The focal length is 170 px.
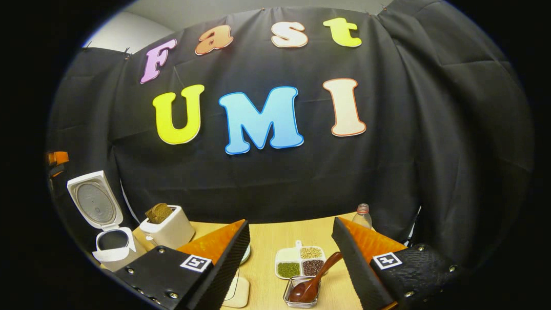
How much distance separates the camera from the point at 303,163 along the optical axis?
701 mm

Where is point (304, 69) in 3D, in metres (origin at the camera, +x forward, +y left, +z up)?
(0.666, -0.128, 0.450)

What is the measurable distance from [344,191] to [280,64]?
0.738m

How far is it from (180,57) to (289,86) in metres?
0.679

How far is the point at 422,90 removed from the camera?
505mm

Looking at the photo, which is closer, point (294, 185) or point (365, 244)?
point (365, 244)

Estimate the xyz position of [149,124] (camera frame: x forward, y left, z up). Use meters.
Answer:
(0.701, 0.701, 0.182)

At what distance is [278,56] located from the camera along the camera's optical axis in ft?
2.175

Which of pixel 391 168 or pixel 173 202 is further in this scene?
pixel 173 202

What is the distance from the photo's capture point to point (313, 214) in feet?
2.357

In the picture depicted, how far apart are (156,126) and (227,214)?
0.641m

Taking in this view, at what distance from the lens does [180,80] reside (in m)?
0.676

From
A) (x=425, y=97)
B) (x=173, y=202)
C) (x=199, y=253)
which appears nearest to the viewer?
(x=199, y=253)

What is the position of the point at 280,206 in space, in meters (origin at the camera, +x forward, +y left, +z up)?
(0.724, -0.018, -0.269)

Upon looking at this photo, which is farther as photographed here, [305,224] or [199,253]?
[305,224]

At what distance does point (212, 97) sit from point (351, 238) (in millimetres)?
778

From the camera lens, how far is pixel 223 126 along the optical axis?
699 millimetres

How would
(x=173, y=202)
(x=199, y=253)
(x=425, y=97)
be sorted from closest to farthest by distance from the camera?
(x=199, y=253), (x=425, y=97), (x=173, y=202)

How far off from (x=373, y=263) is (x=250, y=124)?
690 mm

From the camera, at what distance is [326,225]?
1.827 ft

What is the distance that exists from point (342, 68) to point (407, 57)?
43.6 cm

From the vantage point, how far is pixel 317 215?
2.357ft

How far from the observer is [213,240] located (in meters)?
0.101
